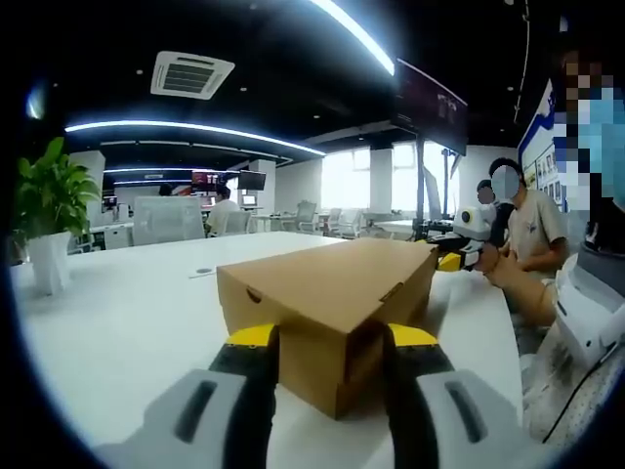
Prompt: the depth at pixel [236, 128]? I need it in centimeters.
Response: 352.6 centimeters, roughly.

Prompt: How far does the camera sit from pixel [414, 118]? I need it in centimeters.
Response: About 73.6 centimeters.

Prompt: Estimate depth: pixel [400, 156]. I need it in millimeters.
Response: Roughly 4314 millimeters.

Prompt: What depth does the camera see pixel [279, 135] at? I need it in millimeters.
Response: It's about 4277 millimeters away.

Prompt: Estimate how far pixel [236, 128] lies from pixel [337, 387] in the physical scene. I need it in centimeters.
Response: I'd say 456.0 centimeters.

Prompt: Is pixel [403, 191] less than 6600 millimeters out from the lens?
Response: yes

